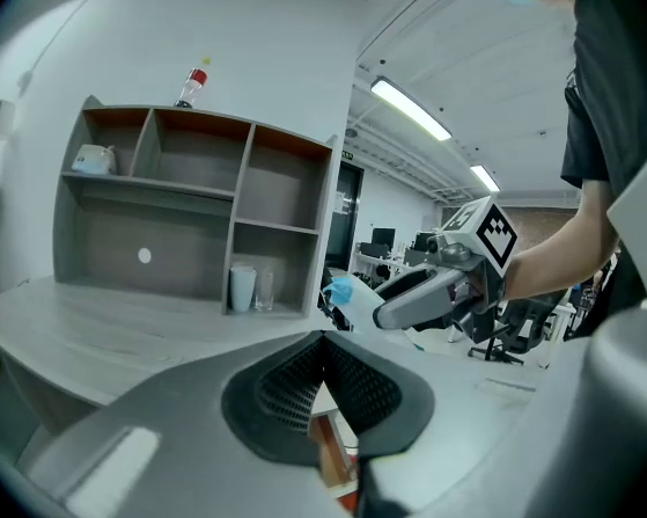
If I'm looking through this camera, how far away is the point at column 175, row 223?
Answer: The depth is 0.453 m.
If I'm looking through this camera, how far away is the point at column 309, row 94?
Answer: The depth is 0.531 m.
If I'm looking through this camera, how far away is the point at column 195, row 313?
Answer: The depth is 0.416 m.
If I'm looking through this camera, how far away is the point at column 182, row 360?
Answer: The depth is 0.249 m.
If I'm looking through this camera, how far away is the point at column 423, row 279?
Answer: The depth is 0.209 m.
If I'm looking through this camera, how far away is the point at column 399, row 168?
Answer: The depth is 3.523 m.
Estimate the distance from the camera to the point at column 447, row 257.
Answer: I'd estimate 0.183 m.
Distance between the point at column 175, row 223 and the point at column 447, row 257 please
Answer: Close to 0.689 m.
